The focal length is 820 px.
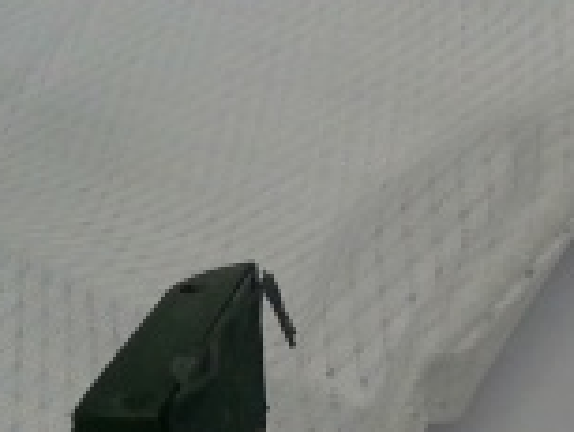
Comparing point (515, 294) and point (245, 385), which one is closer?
point (245, 385)

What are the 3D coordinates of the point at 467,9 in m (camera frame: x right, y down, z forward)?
(0.053, -0.061, 0.239)

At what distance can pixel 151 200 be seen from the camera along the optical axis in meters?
0.227

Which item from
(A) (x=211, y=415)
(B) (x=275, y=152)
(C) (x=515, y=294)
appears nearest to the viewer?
(A) (x=211, y=415)

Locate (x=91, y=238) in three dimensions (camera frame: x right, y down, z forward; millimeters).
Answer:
(-50, 6, 224)

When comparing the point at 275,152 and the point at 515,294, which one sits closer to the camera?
the point at 515,294

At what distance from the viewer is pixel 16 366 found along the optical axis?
0.677 feet

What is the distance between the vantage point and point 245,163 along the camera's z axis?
227 millimetres

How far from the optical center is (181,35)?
0.263 meters

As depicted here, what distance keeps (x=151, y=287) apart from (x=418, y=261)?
0.221 feet

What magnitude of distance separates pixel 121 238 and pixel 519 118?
0.353 feet

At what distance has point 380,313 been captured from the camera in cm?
18.6

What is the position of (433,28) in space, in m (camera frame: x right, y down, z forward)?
(0.043, -0.055, 0.239)

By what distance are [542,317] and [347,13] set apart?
0.386 ft

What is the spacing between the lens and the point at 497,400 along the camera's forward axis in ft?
0.561

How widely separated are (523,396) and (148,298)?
0.094 metres

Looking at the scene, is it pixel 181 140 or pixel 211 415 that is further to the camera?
pixel 181 140

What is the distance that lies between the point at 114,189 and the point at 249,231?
0.043m

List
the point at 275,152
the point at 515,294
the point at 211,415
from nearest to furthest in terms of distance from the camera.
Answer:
1. the point at 211,415
2. the point at 515,294
3. the point at 275,152

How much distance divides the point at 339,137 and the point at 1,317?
97 mm

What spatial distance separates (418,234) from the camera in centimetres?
19.1

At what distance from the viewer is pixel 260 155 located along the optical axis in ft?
0.746

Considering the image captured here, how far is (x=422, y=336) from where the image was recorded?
0.574ft
